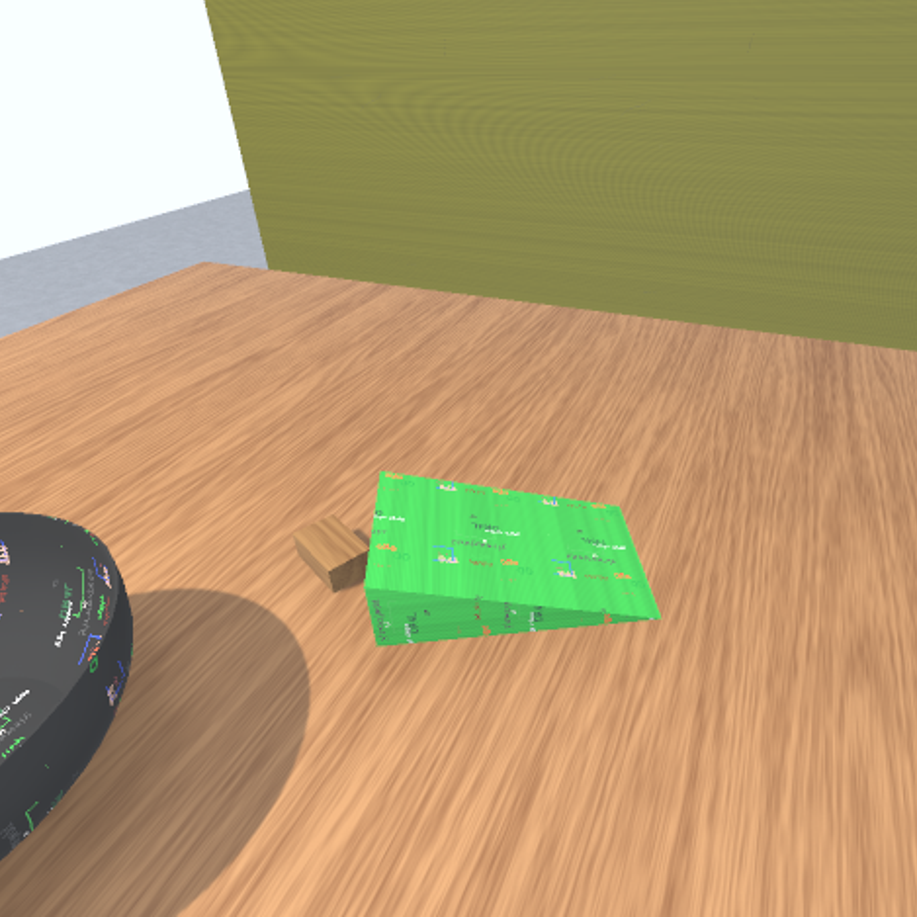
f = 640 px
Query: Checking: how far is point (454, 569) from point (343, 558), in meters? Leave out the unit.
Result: 0.068
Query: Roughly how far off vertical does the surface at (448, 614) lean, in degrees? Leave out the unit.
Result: 0
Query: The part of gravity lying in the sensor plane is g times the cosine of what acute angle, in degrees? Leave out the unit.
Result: 34
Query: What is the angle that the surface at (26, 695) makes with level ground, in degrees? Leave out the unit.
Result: 0
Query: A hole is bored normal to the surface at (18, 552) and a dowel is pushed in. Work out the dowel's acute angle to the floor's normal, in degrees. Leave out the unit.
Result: 77
